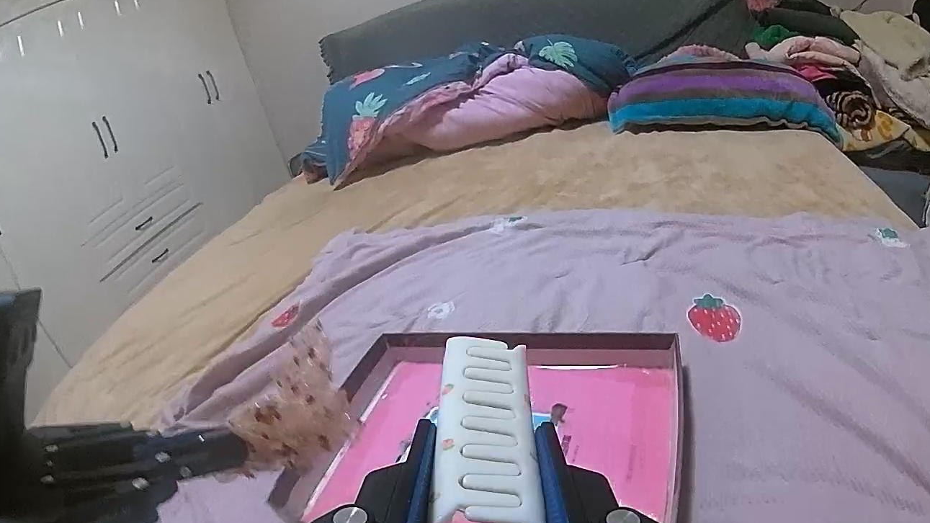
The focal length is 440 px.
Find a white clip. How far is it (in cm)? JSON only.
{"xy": [487, 477], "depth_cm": 10.0}
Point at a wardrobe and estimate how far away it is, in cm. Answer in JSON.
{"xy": [135, 153], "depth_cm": 166.8}
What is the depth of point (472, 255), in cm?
62.3
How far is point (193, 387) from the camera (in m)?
0.492
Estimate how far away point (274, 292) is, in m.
0.773
